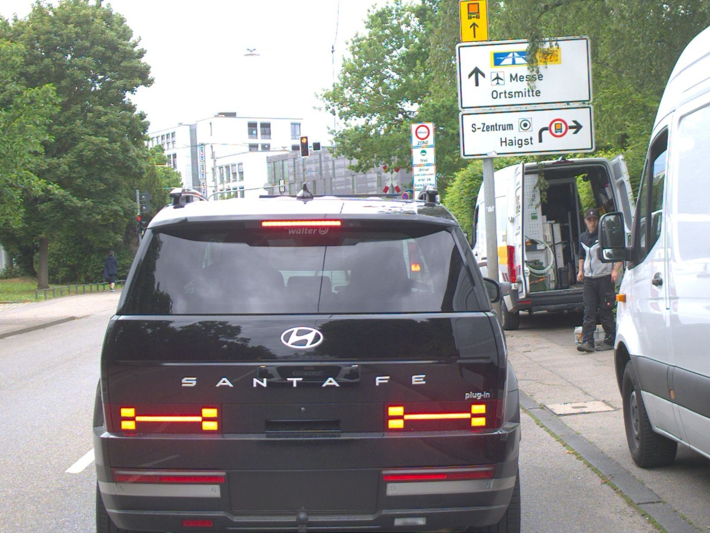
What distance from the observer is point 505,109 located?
901 inches

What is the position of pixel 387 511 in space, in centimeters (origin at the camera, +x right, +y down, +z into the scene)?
(13, 96, 600)

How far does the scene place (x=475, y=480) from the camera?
5998mm

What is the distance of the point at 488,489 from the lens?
20.0 ft

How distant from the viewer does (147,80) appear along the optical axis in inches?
2318

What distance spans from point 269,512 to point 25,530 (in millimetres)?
2606

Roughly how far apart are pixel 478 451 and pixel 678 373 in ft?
8.76

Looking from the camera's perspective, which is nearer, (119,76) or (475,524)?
(475,524)

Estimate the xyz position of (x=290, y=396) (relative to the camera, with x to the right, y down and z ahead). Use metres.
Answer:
(-0.25, 0.51, 6.01)

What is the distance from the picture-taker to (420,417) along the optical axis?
6.02 m

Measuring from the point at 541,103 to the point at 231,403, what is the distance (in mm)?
17403

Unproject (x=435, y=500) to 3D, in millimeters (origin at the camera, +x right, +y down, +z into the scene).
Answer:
(316, 915, 6003)

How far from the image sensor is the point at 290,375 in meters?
6.04

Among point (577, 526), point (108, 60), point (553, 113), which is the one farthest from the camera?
point (108, 60)

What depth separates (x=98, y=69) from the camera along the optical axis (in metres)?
58.3

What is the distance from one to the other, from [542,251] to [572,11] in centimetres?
452

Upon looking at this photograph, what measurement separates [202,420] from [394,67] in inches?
2227

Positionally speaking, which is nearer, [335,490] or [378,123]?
[335,490]

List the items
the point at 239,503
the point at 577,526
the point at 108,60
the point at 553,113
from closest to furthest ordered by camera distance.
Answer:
the point at 239,503, the point at 577,526, the point at 553,113, the point at 108,60

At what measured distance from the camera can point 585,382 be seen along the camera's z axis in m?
15.6

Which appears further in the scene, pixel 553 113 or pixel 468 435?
pixel 553 113

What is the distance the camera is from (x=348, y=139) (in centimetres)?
6435

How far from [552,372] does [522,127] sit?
6.80 metres
